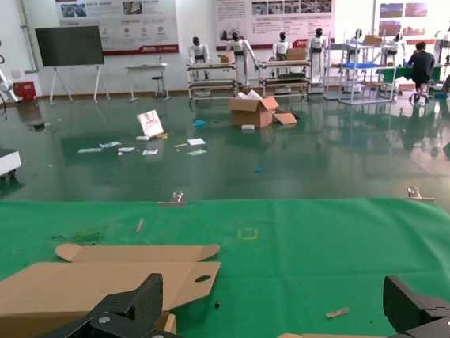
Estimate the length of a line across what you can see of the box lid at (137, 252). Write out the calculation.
True size ~ 30.3 cm
Endpoints: (56, 252), (217, 252)
Size in pixels = 217 - 56 = 161 px
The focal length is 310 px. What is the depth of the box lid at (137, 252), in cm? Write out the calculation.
Depth = focal length * true size / size in pixels = 310 * 30.3 / 161 = 58.3 cm
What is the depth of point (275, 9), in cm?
705.4
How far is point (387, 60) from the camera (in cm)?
661.6
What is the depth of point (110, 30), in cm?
702.2
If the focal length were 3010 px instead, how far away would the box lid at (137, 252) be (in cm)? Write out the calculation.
Depth = focal length * true size / size in pixels = 3010 * 30.3 / 161 = 566.5 cm
